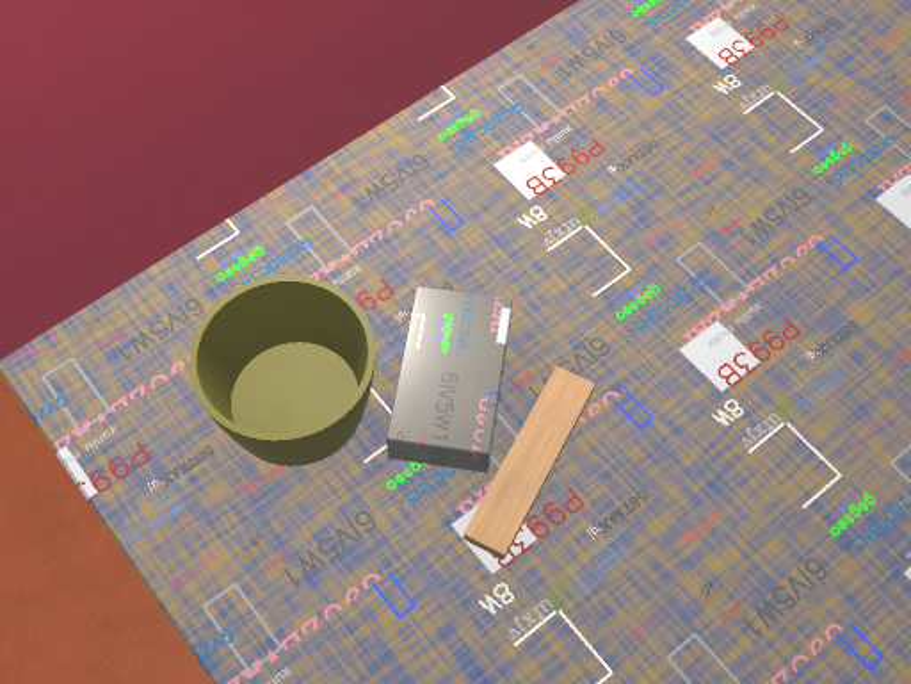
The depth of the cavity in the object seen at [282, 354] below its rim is 2.2 inches.
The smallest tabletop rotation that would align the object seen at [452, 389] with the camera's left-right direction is 81 degrees.
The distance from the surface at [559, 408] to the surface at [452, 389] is 2.6 inches.
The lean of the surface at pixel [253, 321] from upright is 10 degrees.
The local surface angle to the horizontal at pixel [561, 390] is 0 degrees.
